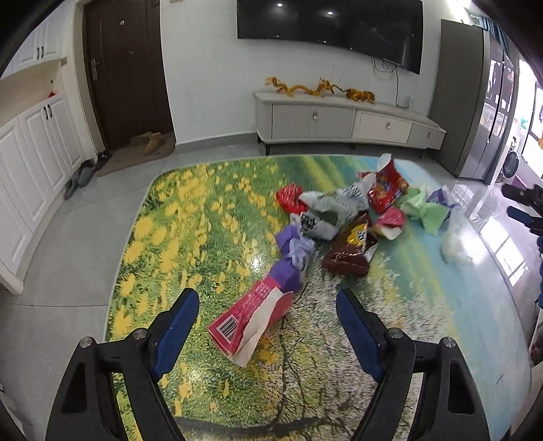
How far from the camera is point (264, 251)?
0.225 metres

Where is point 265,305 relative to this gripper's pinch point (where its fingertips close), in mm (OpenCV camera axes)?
(-2, 17, 20)

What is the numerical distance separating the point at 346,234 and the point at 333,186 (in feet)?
0.416

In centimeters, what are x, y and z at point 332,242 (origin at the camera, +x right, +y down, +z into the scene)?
(7.3, 0.7, 23.1)

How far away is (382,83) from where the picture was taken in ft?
3.891

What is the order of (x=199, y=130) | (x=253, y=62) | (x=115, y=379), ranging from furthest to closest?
(x=199, y=130), (x=253, y=62), (x=115, y=379)

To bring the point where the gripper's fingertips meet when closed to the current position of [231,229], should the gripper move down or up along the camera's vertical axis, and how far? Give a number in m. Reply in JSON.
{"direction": "up", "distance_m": 0.043}

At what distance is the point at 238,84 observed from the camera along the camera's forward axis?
1107mm

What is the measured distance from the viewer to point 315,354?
0.151 m

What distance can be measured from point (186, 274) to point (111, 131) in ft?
7.470

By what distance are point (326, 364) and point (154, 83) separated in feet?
7.094

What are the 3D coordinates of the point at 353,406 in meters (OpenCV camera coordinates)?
(0.069, 0.137, 0.115)

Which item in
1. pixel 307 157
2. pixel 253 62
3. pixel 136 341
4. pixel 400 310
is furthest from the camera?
pixel 253 62

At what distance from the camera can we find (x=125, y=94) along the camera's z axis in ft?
4.191

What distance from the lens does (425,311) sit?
16.6 cm

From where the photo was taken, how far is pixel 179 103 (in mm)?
1114

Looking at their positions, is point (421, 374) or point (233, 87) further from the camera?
point (233, 87)

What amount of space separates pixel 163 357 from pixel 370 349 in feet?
0.273

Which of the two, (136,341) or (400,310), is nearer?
(136,341)

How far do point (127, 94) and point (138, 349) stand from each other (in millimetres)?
2234

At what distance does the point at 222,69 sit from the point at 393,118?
4.126 feet

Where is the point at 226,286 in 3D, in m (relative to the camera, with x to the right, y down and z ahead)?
(-0.040, 0.049, 0.196)

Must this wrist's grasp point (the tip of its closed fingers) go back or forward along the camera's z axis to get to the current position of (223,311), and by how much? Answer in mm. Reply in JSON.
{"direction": "forward", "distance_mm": 48}

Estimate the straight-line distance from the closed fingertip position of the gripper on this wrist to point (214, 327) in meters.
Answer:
0.058

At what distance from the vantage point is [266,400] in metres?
0.125

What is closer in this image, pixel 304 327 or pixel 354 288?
pixel 304 327

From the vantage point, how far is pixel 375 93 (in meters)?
1.250
